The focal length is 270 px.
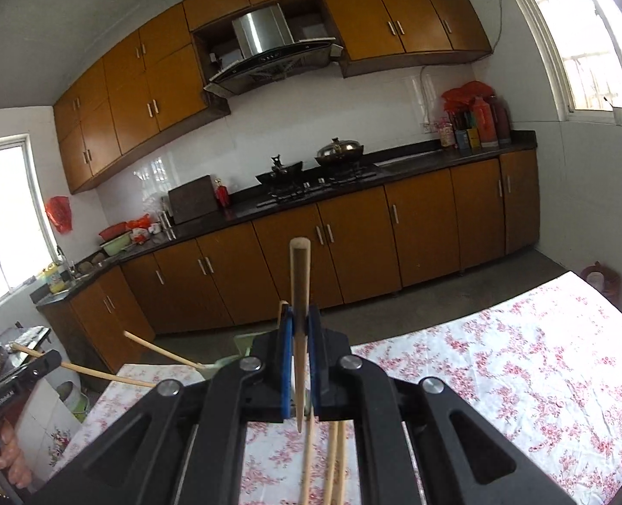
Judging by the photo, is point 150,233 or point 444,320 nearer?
point 444,320

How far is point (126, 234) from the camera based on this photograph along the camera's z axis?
189.0 cm

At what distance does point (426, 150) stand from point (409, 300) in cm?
110.5

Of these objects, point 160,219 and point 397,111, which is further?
point 160,219

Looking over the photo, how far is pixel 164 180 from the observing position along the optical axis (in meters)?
1.925

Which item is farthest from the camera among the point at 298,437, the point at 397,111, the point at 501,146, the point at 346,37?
the point at 397,111

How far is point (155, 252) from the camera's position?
1.534 metres

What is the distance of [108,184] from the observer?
76.54 inches

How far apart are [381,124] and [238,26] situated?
1230mm

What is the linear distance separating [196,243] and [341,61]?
5.012 ft

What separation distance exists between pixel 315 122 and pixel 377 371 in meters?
1.916

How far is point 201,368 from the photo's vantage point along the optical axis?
319 mm

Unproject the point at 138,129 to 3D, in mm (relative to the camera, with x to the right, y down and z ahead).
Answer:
(-1197, -859, 1419)

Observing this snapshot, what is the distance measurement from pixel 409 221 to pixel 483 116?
3.031 feet

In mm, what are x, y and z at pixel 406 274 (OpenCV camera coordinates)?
(581, 131, 1532)

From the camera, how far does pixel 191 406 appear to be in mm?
65

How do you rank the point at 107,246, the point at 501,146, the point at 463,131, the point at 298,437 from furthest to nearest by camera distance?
the point at 107,246, the point at 463,131, the point at 501,146, the point at 298,437

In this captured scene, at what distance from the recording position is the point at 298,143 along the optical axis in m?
1.792

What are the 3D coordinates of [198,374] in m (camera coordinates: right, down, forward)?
(-0.243, 0.268, 0.499)

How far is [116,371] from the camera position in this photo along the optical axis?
50.67 inches

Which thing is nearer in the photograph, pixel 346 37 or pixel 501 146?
pixel 346 37

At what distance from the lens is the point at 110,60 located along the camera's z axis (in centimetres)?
117.8

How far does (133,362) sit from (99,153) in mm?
1621
